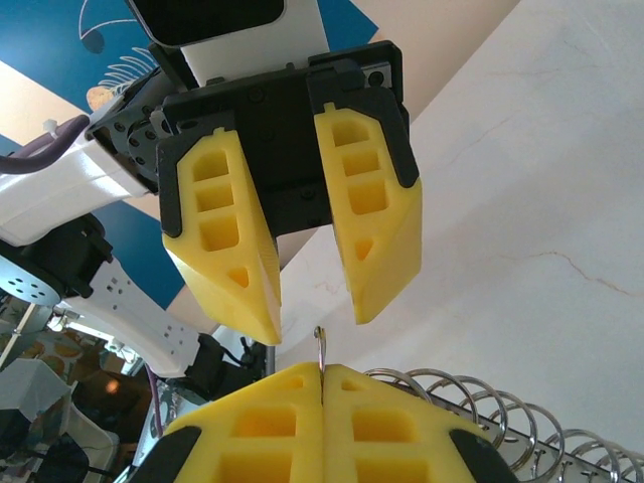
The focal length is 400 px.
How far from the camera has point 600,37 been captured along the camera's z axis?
413 millimetres

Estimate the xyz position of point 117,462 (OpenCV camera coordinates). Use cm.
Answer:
(-139.1, 151.5, 268.5)

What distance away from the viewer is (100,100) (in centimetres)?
67.6

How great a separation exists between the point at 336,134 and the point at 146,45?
0.653 meters

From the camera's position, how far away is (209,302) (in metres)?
0.110

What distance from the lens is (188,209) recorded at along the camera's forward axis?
11.3 centimetres

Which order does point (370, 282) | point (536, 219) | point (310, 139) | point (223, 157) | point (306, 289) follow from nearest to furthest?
1. point (370, 282)
2. point (223, 157)
3. point (310, 139)
4. point (536, 219)
5. point (306, 289)

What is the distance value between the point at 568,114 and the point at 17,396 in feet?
8.834

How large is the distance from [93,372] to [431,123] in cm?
314.5

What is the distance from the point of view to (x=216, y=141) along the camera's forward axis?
12.6 centimetres

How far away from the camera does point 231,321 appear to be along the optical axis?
109 millimetres

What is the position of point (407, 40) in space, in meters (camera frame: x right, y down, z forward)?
(0.147, -0.339, 0.663)

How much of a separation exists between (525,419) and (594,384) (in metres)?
0.052

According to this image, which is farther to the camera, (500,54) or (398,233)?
(500,54)

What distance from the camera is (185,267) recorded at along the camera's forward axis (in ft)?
0.348

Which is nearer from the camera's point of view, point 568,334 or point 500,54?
point 568,334

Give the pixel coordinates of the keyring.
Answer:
[319, 347]

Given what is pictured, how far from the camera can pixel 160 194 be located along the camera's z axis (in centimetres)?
11.7
